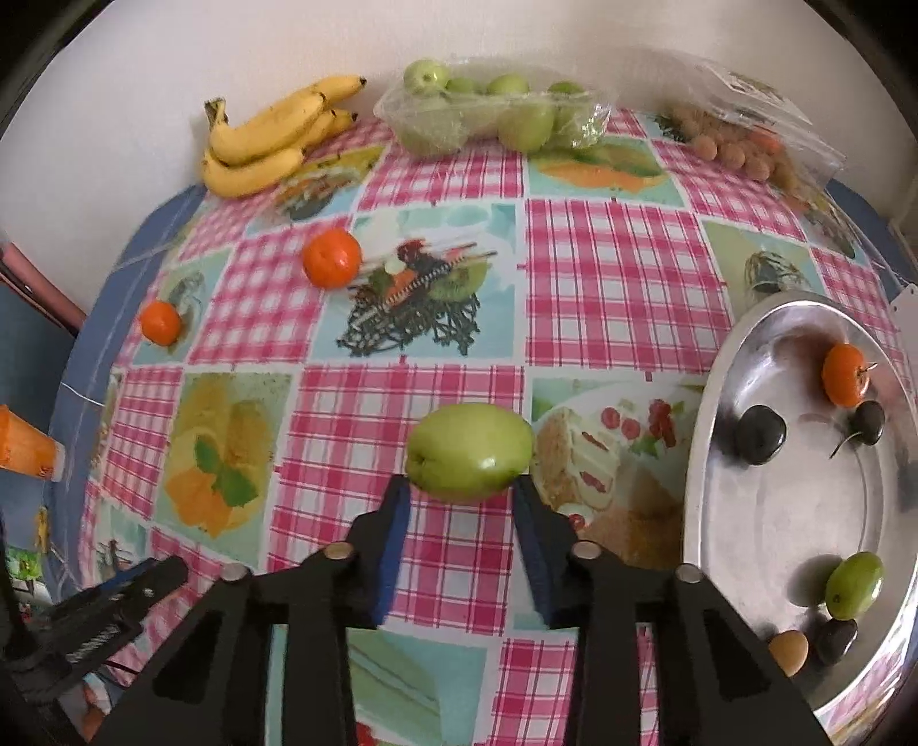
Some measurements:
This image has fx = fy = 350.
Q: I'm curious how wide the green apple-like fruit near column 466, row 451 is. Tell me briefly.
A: 4.3 cm
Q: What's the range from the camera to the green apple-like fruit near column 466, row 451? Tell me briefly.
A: About 11.2 cm.
